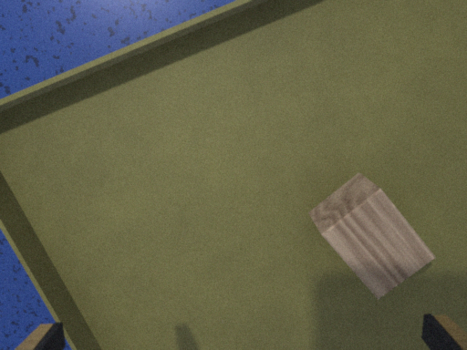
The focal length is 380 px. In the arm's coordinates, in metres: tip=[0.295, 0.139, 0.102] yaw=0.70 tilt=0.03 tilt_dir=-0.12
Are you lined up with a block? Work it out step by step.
Block: pixel (370, 235)
Where the gripper would land: (235, 221)
Offset right in the picture: about 0.057 m
Offset up in the picture: about 0.002 m
Picture right, in the arm's axes = (cos(yaw), sin(yaw)) = (cos(0.70), sin(0.70)) = (0.765, 0.644)
Picture up, in the arm's axes = (-sin(yaw), cos(yaw)) = (-0.644, 0.765)
Move = offset right * picture right + offset up * picture up = 0.057 * (0.765, 0.644) + 0.002 * (-0.644, 0.765) = (0.042, 0.038) m
New position = tip + move = (0.295, 0.139) + (0.042, 0.038) = (0.337, 0.177) m
Length of the move = sqrt(0.042^2 + 0.038^2) = 0.057 m
Lined up (within 0.02 m)? 0.057 >= 0.02, so no
